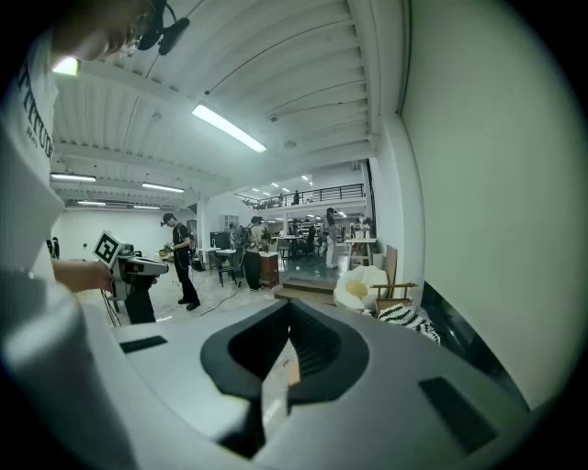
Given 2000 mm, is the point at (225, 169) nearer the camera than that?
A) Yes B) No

B)

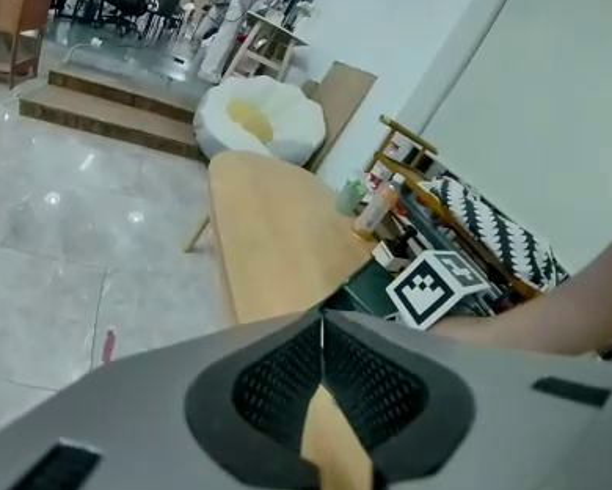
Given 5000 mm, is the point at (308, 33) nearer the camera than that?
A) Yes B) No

A)

